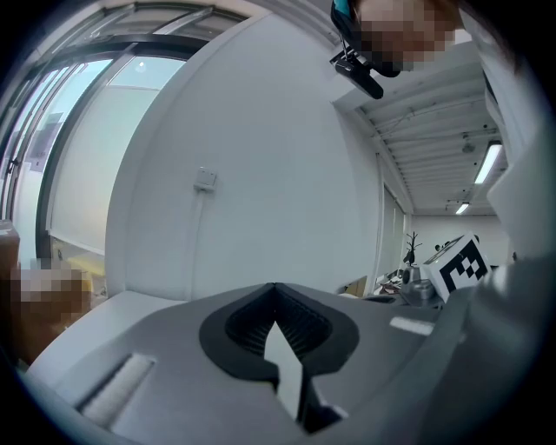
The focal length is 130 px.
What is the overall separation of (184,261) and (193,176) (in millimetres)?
345

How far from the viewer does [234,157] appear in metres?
0.55

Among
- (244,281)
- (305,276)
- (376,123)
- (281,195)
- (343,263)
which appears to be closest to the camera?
(244,281)

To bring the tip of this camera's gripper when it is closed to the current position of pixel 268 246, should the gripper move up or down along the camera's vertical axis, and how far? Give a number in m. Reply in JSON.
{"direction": "down", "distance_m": 0.076}

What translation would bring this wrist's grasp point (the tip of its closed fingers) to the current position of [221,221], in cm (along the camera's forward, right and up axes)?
(41.9, -23.4, 4.8)

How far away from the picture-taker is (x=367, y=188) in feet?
4.14

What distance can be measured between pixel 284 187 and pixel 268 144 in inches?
9.60

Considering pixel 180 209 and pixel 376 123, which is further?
pixel 376 123

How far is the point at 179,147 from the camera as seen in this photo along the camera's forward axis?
1.415ft

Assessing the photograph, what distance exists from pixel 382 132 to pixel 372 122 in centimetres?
27.5

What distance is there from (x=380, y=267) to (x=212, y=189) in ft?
9.55

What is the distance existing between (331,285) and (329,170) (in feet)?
2.84

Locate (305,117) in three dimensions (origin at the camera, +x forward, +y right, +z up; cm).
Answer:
(78.4, 21.1, 73.0)

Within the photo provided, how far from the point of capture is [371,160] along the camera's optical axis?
4.651ft

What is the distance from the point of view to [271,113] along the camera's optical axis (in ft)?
2.12

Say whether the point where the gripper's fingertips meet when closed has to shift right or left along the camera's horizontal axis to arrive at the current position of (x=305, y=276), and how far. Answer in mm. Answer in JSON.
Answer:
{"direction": "right", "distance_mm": 174}

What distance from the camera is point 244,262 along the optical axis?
572 millimetres

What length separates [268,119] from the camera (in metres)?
0.63

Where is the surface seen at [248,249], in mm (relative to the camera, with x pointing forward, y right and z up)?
(584, -122, -137)

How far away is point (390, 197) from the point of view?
8.032 feet

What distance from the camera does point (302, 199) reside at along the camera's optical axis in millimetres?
748

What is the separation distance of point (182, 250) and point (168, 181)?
280 mm

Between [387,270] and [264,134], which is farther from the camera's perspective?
[387,270]

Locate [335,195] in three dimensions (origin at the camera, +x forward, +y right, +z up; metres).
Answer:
(0.918, 0.447, 0.179)

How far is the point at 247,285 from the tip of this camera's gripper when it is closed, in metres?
0.54

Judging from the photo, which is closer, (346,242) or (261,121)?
(261,121)

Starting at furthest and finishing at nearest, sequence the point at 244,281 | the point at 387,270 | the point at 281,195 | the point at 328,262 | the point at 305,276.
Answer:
1. the point at 387,270
2. the point at 328,262
3. the point at 305,276
4. the point at 281,195
5. the point at 244,281
